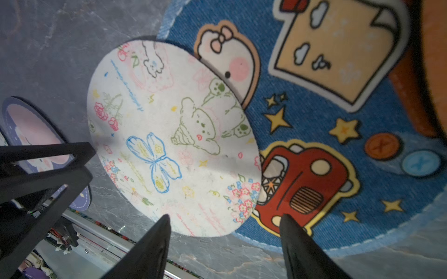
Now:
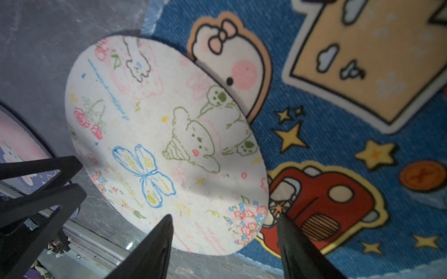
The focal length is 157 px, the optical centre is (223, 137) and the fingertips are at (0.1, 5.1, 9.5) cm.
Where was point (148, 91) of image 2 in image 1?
[161, 85]
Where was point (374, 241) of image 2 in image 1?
[351, 210]
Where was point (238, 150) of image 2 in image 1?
[235, 132]
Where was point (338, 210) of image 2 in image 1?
[320, 182]
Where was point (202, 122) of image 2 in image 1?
[205, 110]
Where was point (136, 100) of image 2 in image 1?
[150, 93]
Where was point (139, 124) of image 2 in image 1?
[152, 115]
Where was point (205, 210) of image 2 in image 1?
[207, 191]
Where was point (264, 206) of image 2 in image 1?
[258, 183]
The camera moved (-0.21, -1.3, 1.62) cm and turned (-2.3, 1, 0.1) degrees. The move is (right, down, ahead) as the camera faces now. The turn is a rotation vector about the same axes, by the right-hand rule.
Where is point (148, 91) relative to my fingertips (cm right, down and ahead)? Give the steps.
Same point in image 1: (161, 85)
Lens distortion: small, but non-square pixels can throw off triangulation
Estimated depth ~ 9.1 cm
Right of the camera ~ -4.3 cm
Down from the camera ~ -2.4 cm
Offset = (right, down, depth) - fingertips = (-4.3, -2.4, 9.1) - (0.1, 5.1, 9.5) = (-4.4, -7.5, -0.4) cm
Would the fingertips close on that exact spot? no
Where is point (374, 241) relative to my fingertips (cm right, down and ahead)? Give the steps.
Same point in image 1: (351, 210)
Lens distortion: small
Without the rotation = (351, 210) rotated by (2.3, -1, -0.1) degrees = (344, 201)
Parallax in y = 201 - 241 = -40 px
Pixels from centre = 201 - 137 = 64 px
Depth = (focal length * move down - pixels from centre * move ahead) / parallax = (157 * (-1.3) - 64 * 1.62) / (-40) = (-204.1 - 103.68) / (-40) = -307.78 / (-40) = 7.7 cm
Right of the camera ~ 7.4 cm
Down from the camera ~ 4.8 cm
Offset = (right, down, depth) - fingertips = (7.4, 4.8, 7.7) - (0.1, 5.1, 9.5) = (7.3, -0.3, -1.8) cm
Would the fingertips close on that exact spot? no
